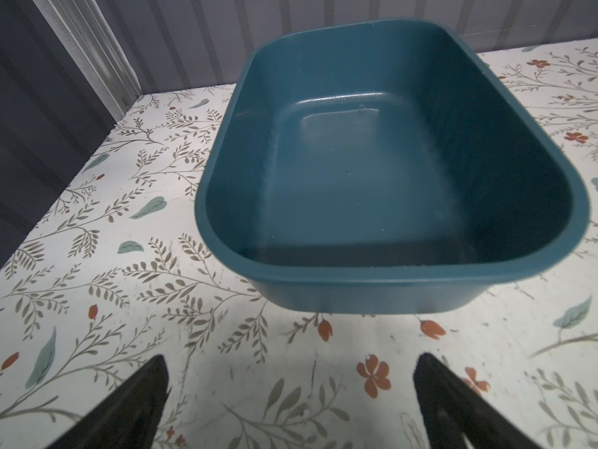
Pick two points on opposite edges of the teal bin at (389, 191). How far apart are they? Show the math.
Real size ≈ 16.3 cm
Edges: (205, 169), (571, 163)
Size in the image = √((571 - 205)² + (169 - 163)²) = 366 px
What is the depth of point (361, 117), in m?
0.25
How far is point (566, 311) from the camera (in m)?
0.13
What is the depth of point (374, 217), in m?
0.18
